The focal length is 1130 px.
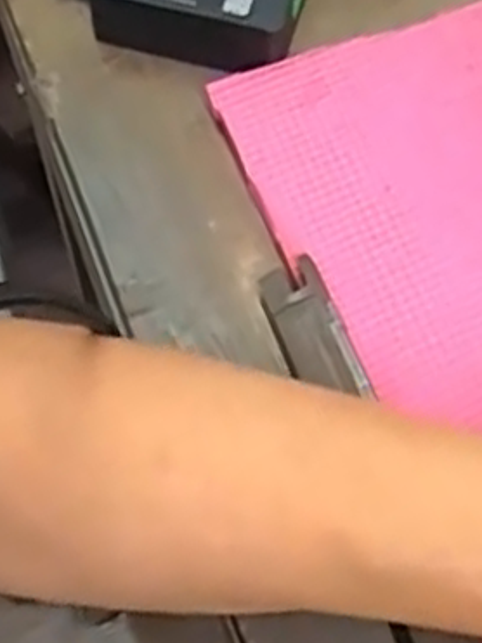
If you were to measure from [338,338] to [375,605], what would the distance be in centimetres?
10.3

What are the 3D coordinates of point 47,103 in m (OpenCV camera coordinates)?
(-0.074, -0.083, 0.424)

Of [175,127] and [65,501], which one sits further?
[175,127]

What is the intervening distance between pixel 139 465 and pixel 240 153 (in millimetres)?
153

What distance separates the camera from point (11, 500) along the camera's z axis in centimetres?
29.2

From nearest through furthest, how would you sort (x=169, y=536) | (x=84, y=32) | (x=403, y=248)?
(x=169, y=536) → (x=403, y=248) → (x=84, y=32)

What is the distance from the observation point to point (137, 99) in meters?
0.43

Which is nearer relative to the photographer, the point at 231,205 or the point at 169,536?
the point at 169,536

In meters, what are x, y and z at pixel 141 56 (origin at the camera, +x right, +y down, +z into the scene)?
(-0.039, -0.103, 0.431)

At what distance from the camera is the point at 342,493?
283mm

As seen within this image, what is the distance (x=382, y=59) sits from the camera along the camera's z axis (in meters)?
0.42

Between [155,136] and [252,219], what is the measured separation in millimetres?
53

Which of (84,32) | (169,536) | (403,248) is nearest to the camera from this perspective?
(169,536)

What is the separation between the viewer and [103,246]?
405 mm

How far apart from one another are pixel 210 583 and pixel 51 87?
212 millimetres

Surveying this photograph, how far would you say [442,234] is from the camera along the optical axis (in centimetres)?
39.3

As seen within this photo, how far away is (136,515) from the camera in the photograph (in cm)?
28.9

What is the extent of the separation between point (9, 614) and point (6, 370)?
0.77 metres

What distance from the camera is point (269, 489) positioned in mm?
285

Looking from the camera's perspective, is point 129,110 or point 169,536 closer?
point 169,536

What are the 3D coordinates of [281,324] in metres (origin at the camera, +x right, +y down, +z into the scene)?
(0.014, 0.001, 0.381)

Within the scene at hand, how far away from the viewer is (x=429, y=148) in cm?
40.5

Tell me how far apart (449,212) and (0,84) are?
91.6cm
